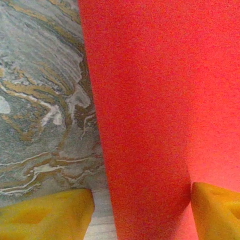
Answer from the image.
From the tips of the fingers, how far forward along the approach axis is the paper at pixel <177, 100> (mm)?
About 9 mm, forward only.
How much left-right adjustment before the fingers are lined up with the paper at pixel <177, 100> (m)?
Roughly 0.016 m right for the paper at pixel <177, 100>.
